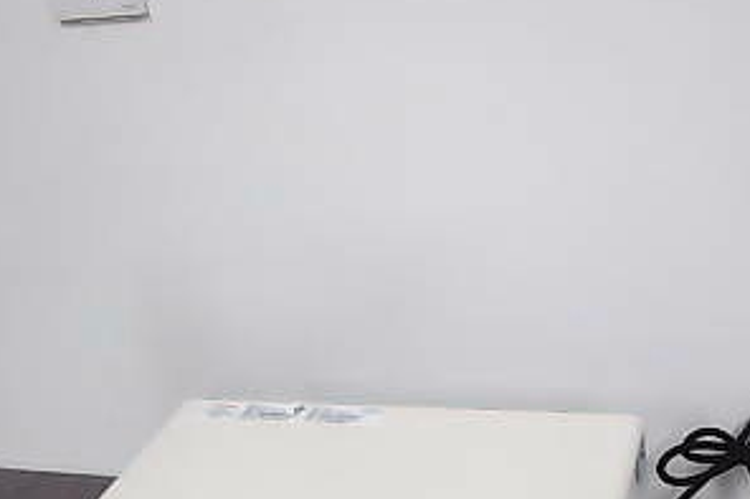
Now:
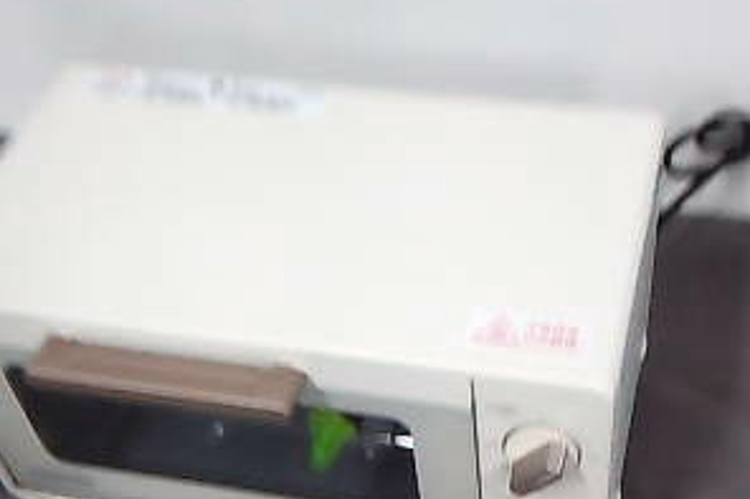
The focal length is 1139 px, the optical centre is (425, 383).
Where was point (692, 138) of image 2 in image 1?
[681, 452]
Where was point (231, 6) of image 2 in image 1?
[311, 367]
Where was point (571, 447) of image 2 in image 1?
out of view
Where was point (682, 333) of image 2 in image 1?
out of view
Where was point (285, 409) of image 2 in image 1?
out of view
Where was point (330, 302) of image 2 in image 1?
out of view
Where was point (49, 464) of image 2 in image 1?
out of view
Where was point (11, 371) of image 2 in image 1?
out of view
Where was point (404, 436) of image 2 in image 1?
out of view
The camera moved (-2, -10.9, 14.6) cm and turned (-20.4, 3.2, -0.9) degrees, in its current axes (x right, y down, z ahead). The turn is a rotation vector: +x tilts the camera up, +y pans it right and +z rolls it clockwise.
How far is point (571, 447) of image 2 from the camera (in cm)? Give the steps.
Match in image 1: out of view, so can't triangulate
Depth by eye ≈ 52.3 cm
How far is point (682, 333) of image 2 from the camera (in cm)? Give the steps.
Match in image 1: out of view, so can't triangulate
Depth by eye ≈ 78.2 cm
